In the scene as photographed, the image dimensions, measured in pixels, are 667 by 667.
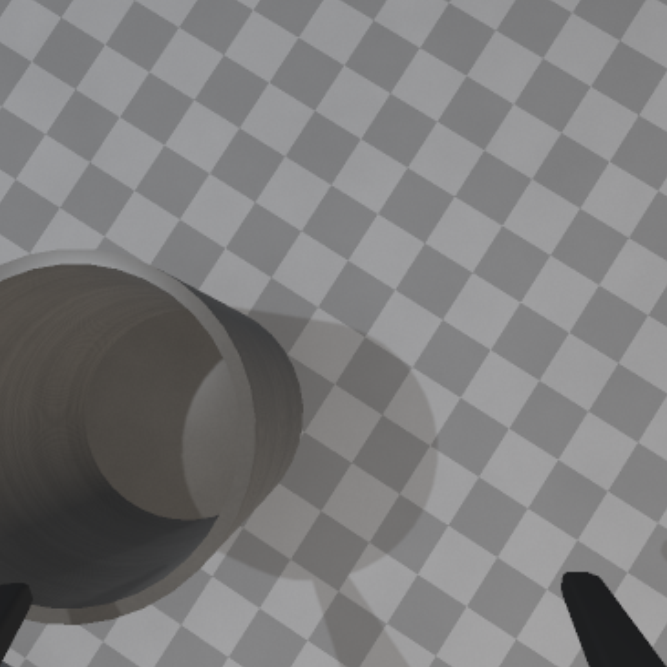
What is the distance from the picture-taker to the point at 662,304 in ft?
0.673

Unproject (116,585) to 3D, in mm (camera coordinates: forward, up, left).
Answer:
(138, -53, 45)

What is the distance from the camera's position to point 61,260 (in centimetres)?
13.0

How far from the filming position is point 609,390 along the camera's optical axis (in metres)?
0.204

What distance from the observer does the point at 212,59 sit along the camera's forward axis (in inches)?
8.66

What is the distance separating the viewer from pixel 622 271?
8.13 inches

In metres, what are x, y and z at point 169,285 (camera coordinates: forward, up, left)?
(0.128, 0.009, 0.032)

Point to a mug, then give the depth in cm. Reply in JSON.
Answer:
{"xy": [81, 437], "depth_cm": 20.5}

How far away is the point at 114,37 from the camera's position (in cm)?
22.3

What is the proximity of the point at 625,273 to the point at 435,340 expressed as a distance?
2.52 inches

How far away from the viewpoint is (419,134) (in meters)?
0.214

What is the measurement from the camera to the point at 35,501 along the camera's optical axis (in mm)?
166
